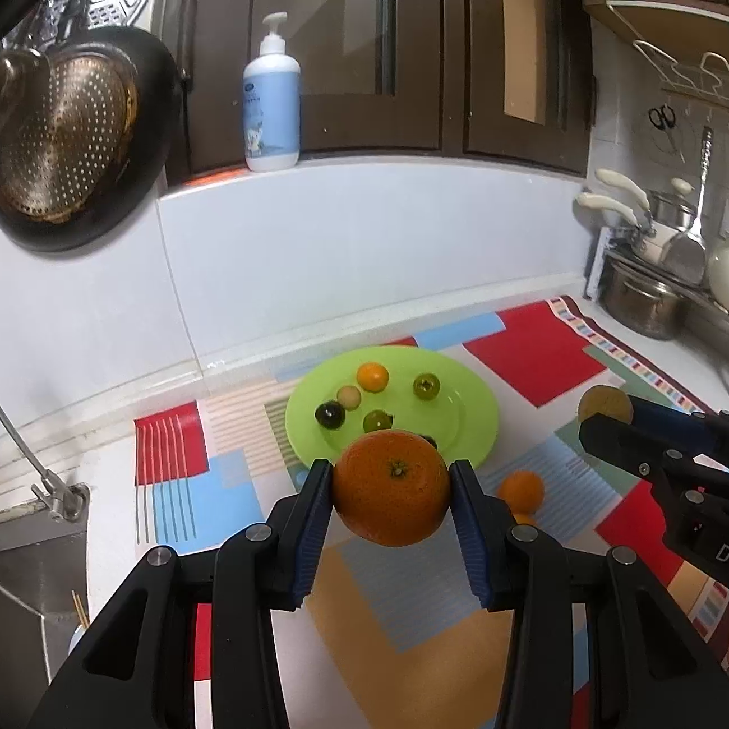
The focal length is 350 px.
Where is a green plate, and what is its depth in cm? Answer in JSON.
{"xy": [461, 419], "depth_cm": 34.1}
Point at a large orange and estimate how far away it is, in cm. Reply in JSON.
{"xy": [390, 479], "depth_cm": 9.8}
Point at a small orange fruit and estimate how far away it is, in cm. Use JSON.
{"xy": [521, 489], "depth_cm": 24.8}
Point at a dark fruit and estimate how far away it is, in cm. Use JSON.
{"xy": [331, 414], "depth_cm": 32.3}
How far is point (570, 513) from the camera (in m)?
0.259
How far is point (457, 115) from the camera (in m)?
0.372
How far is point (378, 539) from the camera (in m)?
0.099
